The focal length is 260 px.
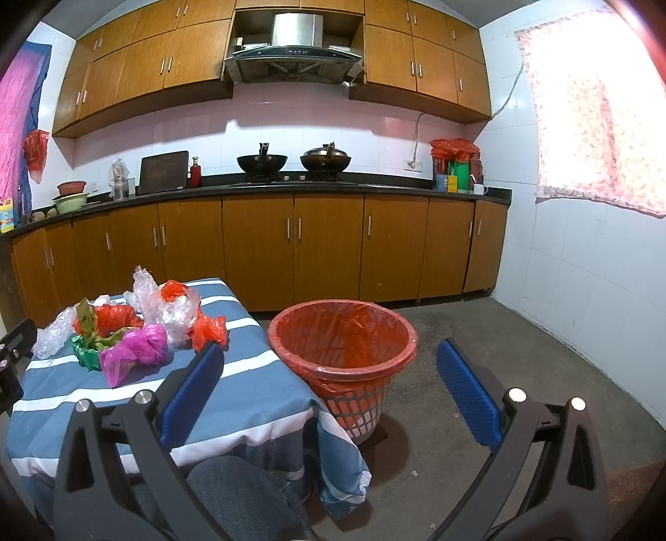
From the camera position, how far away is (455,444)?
64.5 centimetres

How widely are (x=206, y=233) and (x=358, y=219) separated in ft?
2.69

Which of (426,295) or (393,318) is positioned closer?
(393,318)

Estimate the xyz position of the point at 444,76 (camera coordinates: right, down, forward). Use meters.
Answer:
(0.829, -1.431, 1.332)

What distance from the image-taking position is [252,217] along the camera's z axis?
1.26 meters

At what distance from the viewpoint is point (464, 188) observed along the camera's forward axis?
174.5cm

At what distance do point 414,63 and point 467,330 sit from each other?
1822mm

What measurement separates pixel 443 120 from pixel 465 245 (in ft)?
3.84

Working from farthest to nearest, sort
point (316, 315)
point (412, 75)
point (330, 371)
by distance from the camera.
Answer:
point (412, 75), point (316, 315), point (330, 371)

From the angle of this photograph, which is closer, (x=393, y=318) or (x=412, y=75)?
(x=393, y=318)

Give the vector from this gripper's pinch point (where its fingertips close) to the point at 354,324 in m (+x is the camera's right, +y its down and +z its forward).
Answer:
(0.053, 0.089, 0.472)

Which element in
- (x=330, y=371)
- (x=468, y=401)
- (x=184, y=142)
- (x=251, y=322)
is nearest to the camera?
(x=468, y=401)

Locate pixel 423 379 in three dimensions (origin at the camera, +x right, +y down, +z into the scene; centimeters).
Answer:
(39.5, 46.6, 98.9)

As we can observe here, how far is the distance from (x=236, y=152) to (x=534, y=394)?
227.6cm

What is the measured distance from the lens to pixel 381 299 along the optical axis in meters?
1.56

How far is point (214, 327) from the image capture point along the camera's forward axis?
38.8 cm

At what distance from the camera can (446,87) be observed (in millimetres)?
1365

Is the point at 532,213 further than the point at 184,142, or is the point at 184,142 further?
the point at 184,142

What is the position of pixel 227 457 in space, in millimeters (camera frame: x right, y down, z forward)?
(-123, 218, 223)

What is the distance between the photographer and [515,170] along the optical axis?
1.40m

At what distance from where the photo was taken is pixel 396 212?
1394mm

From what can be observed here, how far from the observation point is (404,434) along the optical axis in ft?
2.36

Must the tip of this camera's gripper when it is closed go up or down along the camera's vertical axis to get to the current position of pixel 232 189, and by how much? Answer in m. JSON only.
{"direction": "up", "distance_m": 0.452}

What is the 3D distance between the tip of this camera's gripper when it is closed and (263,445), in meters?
0.24

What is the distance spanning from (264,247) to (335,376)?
1.07 meters

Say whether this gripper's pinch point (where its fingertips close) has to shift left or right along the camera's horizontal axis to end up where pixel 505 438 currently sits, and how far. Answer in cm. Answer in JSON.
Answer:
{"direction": "right", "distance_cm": 4.9}

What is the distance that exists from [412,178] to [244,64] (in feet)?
4.99
